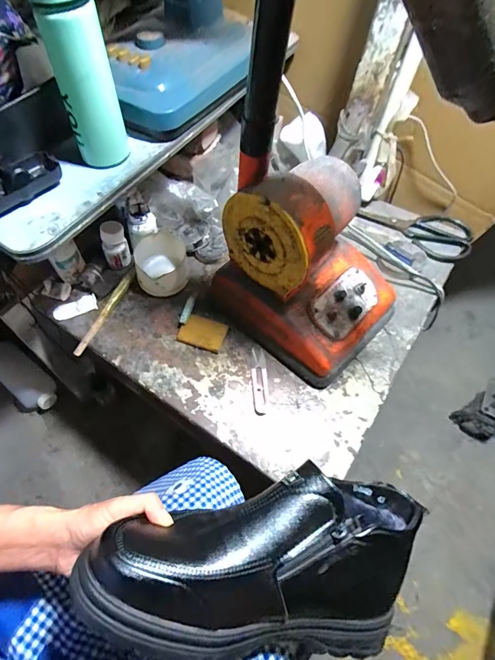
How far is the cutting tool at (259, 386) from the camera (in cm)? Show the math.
Opposite edges: (256, 348), (261, 416)
Real size parallel to the image plane ≈ 10.0 cm
Apparent size = √((261 − 256)² + (416 − 348)²) = 68 px
Focal length ≈ 350 px
Distance = focal length × real size ÷ apparent size = 350 × 10.0 ÷ 68 = 51.5 cm
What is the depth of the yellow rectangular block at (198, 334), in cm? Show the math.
Opposite edges: (179, 327), (223, 342)
Real size parallel to the image plane ≈ 7.3 cm
Apparent size = √((223 − 179)² + (342 − 327)²) = 46 px
Distance = focal length × real size ÷ apparent size = 350 × 7.3 ÷ 46 = 55.5 cm
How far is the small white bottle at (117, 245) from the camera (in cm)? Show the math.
Opposite edges: (107, 221), (121, 270)
Real size parallel to the image plane ≈ 8.9 cm
Apparent size = √((121 − 107)² + (270 − 221)²) = 51 px
Distance = focal length × real size ÷ apparent size = 350 × 8.9 ÷ 51 = 61.1 cm
